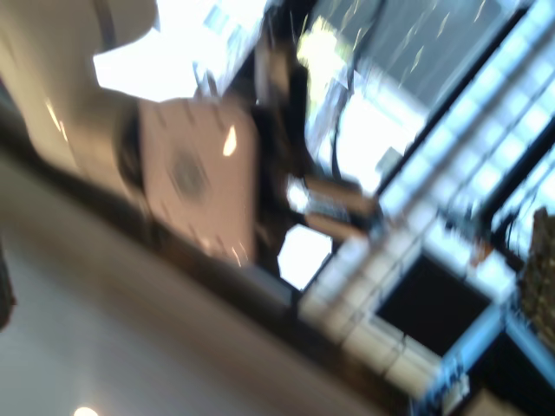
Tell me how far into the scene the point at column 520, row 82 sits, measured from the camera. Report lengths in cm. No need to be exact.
215 centimeters
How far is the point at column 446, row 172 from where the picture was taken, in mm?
2057 millimeters
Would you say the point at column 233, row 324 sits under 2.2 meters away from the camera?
yep
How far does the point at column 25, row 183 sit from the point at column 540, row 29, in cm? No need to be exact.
203 centimeters
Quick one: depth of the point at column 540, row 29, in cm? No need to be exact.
216 centimeters
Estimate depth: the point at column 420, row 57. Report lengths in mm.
2381 millimeters
